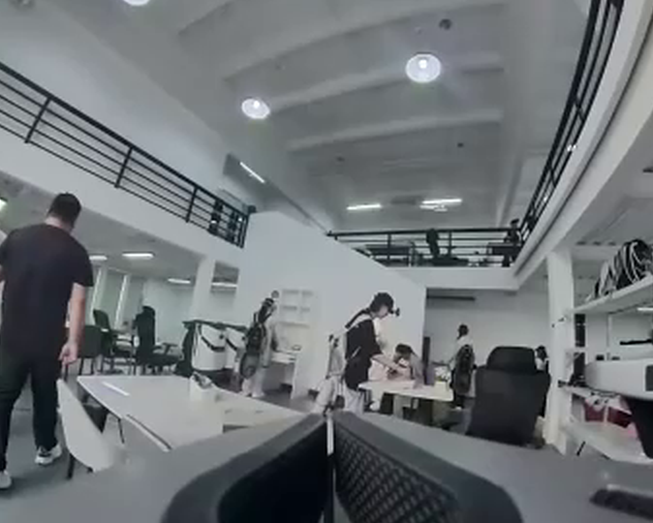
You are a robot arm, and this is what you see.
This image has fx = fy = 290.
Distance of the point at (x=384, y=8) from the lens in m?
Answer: Estimated at 3.8 metres.
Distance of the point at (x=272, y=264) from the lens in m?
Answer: Estimated at 5.8 metres.
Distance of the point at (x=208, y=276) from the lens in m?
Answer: Estimated at 5.4 metres.
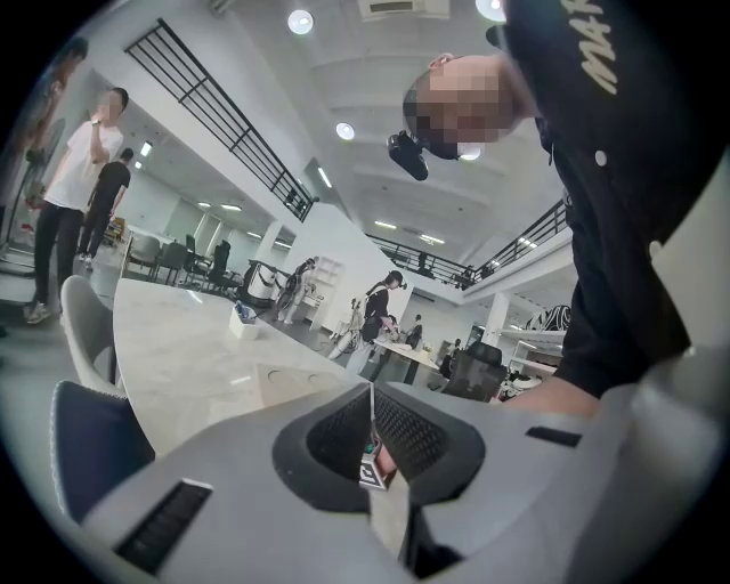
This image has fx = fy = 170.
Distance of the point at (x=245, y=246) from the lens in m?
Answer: Estimated at 6.5 metres.
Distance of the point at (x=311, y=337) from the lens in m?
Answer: Estimated at 3.5 metres.
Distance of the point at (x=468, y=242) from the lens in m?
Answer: Estimated at 7.0 metres.
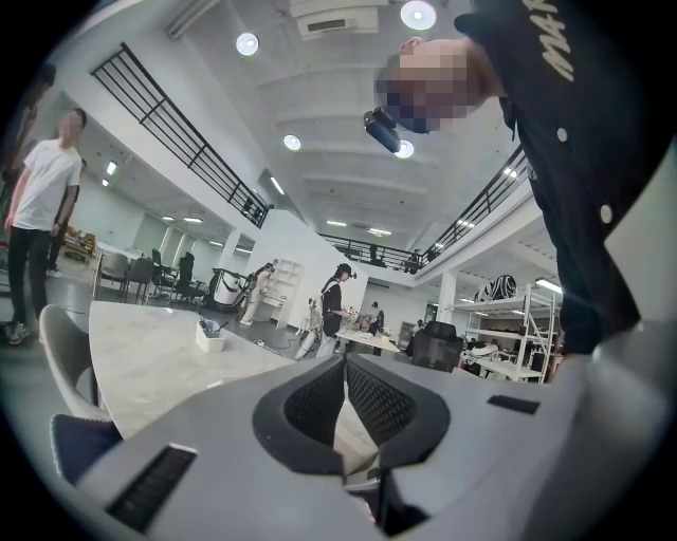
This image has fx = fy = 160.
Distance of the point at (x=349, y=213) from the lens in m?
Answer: Estimated at 7.9 metres.
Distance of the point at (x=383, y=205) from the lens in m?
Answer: Estimated at 6.7 metres.
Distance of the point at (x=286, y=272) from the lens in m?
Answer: Estimated at 4.5 metres.
